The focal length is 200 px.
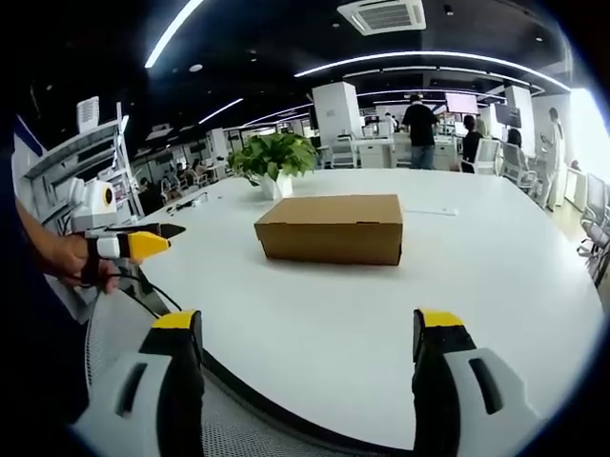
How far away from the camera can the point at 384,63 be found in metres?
3.417

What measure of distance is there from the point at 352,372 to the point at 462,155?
2885mm

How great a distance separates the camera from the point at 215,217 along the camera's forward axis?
0.826 m

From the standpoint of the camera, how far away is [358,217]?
35.7 centimetres

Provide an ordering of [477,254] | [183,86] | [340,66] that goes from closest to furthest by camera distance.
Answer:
[477,254] < [183,86] < [340,66]

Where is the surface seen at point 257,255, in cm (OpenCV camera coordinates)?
(-11.8, 7.5, 48.1)

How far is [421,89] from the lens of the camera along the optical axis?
4.237m

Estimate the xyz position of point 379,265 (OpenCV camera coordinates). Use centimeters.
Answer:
(14.3, 7.7, 36.3)

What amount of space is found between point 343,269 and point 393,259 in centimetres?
9.7

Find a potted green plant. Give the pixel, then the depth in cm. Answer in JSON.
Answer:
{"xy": [274, 157], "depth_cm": 76.8}

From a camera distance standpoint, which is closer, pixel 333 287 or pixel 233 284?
pixel 333 287

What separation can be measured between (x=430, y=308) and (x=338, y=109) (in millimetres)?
5868

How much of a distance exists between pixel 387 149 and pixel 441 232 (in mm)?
3075

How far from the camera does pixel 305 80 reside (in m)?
4.287

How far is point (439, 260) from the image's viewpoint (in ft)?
1.073

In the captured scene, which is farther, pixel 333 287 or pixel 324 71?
pixel 324 71

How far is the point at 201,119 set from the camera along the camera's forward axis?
505.8 cm

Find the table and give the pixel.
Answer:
(477,286)

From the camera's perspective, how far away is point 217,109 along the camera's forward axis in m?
4.777
